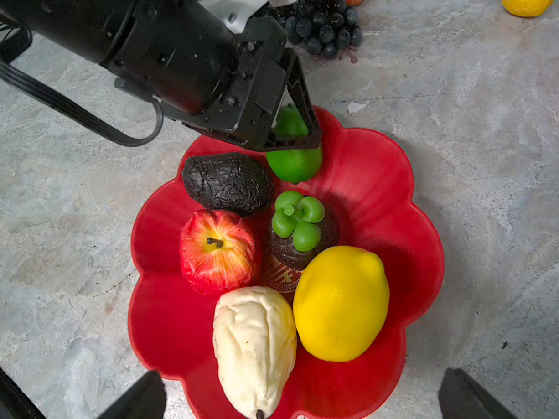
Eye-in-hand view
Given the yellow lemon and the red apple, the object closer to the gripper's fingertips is the yellow lemon.
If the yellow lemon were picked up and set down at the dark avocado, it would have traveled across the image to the left.
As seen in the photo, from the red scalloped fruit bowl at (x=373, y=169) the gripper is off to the left.
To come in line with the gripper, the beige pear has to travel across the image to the right.
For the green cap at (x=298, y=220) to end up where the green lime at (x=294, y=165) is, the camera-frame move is 0 cm left, 4 cm up and 2 cm forward.
